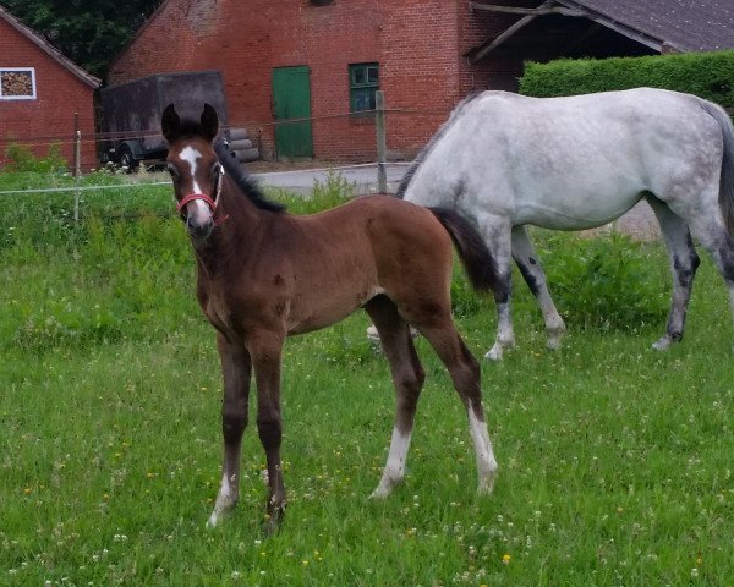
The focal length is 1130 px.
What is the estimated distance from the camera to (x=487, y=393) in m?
7.48

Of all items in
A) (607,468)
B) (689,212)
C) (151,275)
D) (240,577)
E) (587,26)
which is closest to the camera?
(240,577)

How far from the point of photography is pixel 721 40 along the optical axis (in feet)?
87.3

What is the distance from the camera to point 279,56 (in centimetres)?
3381

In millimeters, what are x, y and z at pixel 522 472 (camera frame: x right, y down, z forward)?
(805, 925, 5859)

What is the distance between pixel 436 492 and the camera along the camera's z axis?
5664mm

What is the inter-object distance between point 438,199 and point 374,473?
3.39 meters

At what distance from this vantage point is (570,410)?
22.7ft

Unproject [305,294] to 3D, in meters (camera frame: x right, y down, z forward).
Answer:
(-0.30, 0.00, 5.45)

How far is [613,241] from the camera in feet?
34.0

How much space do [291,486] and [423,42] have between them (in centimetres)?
2567

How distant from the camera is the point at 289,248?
545cm

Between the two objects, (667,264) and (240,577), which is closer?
(240,577)

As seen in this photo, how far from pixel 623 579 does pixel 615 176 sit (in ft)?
15.9

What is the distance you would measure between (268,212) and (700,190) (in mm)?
4307

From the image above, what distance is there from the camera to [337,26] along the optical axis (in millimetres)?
32312

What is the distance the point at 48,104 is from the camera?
31750 mm

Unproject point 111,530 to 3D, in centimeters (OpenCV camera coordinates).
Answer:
(-117, 109, 523)

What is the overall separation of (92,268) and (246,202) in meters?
6.32

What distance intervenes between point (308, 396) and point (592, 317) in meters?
3.01

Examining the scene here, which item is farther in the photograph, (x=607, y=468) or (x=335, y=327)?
(x=335, y=327)

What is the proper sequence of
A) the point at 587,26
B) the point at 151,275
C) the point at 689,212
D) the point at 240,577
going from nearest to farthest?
the point at 240,577 → the point at 689,212 → the point at 151,275 → the point at 587,26

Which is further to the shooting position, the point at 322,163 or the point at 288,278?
the point at 322,163
